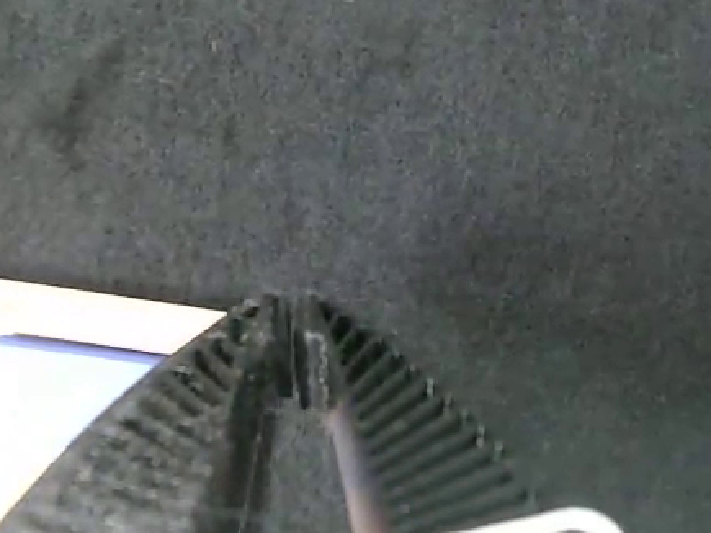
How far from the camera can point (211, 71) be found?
166 millimetres

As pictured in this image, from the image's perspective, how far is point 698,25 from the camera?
163mm

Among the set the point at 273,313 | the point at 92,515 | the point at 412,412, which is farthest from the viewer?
the point at 273,313

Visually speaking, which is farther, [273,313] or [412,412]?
[273,313]

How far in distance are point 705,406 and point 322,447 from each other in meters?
0.084

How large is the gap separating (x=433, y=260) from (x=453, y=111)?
34 mm

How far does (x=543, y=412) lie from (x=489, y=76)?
0.249 ft

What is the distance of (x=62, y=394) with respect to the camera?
0.549ft

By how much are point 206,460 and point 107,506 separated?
0.013 meters

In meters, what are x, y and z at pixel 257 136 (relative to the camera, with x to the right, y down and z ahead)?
(-0.022, -0.029, 0.167)

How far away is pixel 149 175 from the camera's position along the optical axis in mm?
168

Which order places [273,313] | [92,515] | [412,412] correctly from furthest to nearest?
[273,313], [412,412], [92,515]

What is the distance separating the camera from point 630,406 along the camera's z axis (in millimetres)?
167

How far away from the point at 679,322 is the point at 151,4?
0.453 feet

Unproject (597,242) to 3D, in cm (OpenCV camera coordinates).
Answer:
(5.4, -0.5, 16.5)

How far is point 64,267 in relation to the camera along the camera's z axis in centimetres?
17.0

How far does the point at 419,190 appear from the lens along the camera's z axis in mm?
166

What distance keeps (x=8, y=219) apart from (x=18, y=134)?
2.0cm

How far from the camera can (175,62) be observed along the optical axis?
0.545ft

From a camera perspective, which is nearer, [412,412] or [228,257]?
[412,412]

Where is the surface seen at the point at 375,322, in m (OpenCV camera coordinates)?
(0.004, 0.013, 0.167)

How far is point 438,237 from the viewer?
0.544 ft

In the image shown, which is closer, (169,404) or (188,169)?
(169,404)
